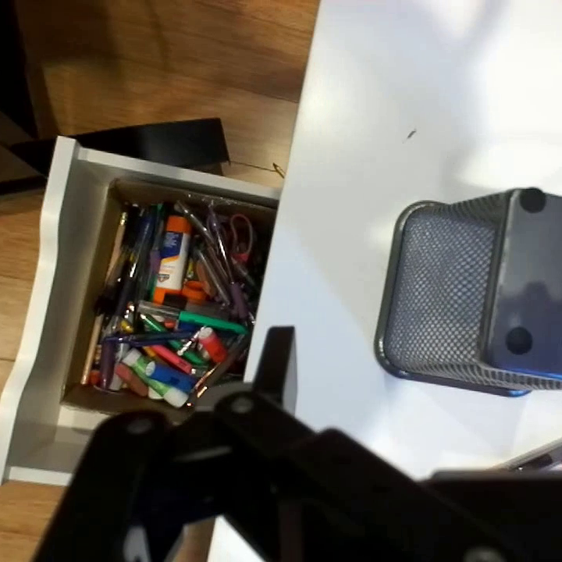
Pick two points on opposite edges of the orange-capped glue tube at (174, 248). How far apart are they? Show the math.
Real span ~ 8.7 cm
Endpoints: (167, 294), (180, 216)
Span in the image = sqrt((180 - 167)**2 + (294 - 216)**2) = 79 px
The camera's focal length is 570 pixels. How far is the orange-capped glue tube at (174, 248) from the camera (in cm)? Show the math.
Depth = focal length * real span / span in the image = 570 * 8.7 / 79 = 62.8 cm
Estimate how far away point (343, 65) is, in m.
0.324
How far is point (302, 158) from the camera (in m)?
0.319
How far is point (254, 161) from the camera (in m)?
1.070
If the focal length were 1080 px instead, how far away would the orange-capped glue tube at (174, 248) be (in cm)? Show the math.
Depth = focal length * real span / span in the image = 1080 * 8.7 / 79 = 118.9 cm
